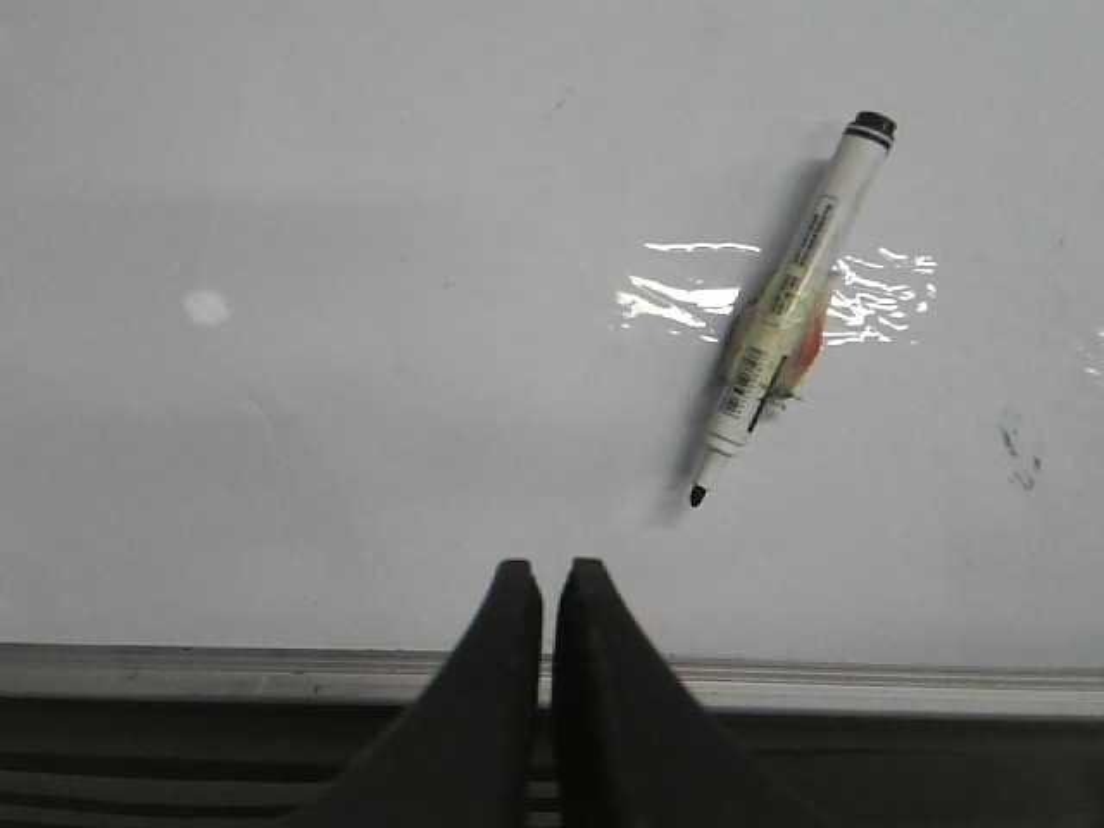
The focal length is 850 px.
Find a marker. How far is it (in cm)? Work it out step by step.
Location: (777, 337)
Opposite edges: (694, 484), (895, 128)
Apparent span = √((895 - 694)² + (484 - 128)²) = 409 px
True span ≈ 12.9 cm
Depth = focal length × true span / apparent span = 850 × 12.9 / 409 = 26.8 cm
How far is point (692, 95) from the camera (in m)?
0.286
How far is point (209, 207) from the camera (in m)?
0.290
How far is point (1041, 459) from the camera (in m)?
0.305
